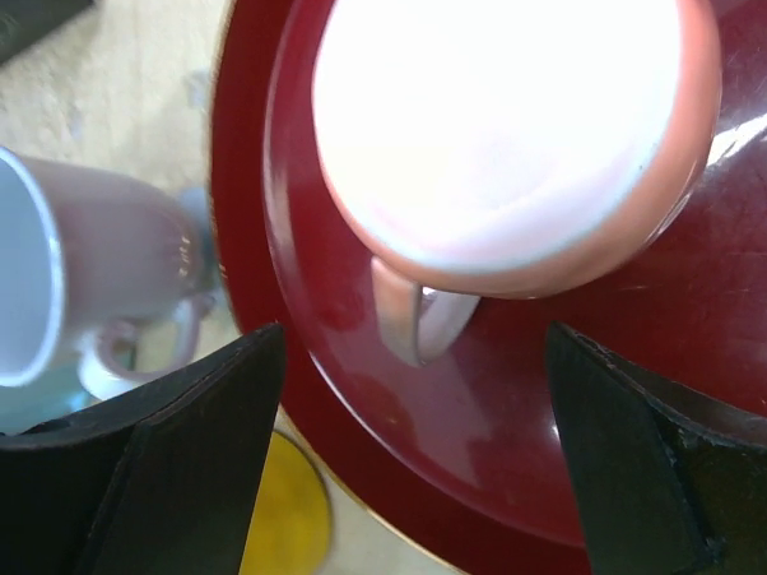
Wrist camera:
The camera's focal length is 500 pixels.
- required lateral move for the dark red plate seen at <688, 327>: Right
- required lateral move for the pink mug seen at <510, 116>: Right
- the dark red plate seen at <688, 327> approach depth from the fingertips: 9 mm
